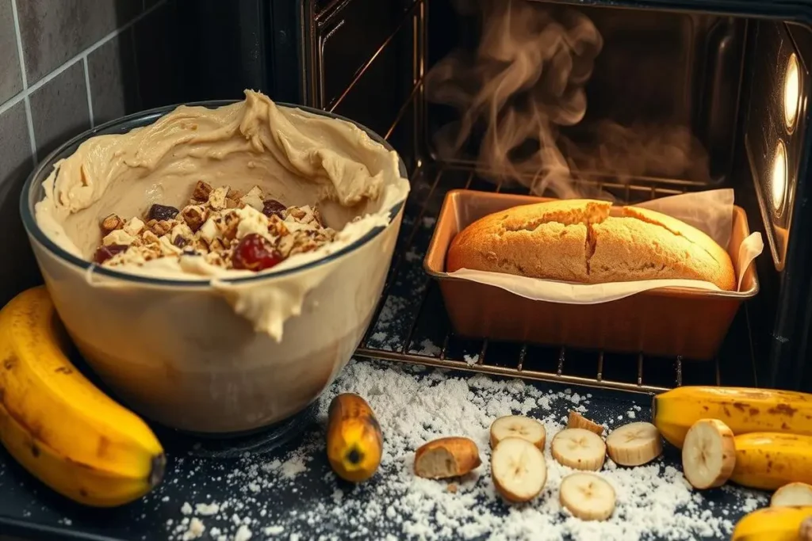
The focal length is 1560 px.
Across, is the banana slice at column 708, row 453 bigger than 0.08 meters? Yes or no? no
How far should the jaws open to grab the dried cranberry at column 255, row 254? 0.022 meters
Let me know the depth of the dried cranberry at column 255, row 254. 0.895 meters
